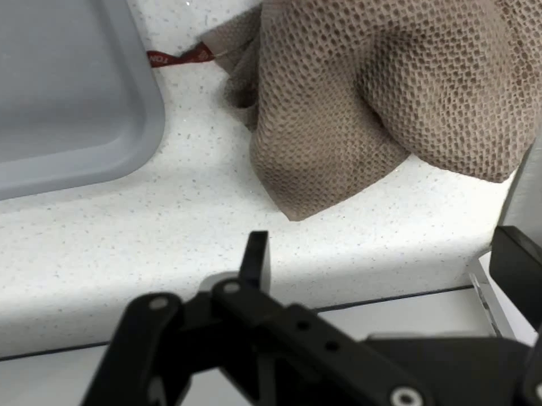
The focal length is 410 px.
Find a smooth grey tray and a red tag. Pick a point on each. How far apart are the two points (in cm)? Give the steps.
Smooth grey tray: at (52, 106), depth ~ 26.3 cm
Red tag: at (198, 55), depth ~ 25.3 cm
Gap in the image plane ~ 10.0 cm
Depth gap = 26.3 - 25.3 = 1.0 cm
Distance = sqrt(gap in the image plane**2 + depth gap**2) = sqrt(10.0**2 + 1.0**2) = 10.0 cm
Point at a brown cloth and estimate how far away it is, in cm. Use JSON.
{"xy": [374, 80], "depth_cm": 26.1}
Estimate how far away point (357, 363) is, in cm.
7.7
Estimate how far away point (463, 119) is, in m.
0.261
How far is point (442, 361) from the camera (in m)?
0.086
